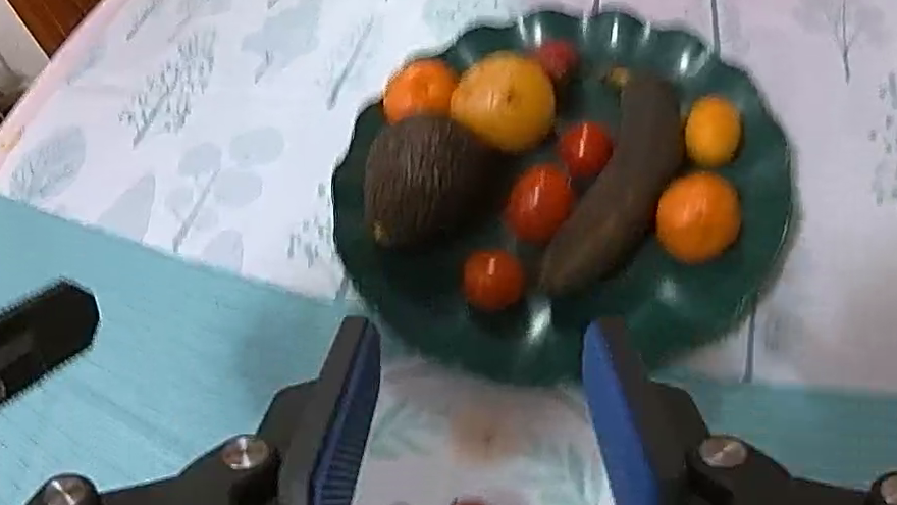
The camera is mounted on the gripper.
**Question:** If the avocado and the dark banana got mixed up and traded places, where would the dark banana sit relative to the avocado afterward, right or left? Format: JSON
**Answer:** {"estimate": "left"}

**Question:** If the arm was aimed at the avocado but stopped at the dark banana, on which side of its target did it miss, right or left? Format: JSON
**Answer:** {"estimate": "right"}

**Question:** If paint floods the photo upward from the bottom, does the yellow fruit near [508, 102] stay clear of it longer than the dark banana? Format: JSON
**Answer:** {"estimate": "yes"}

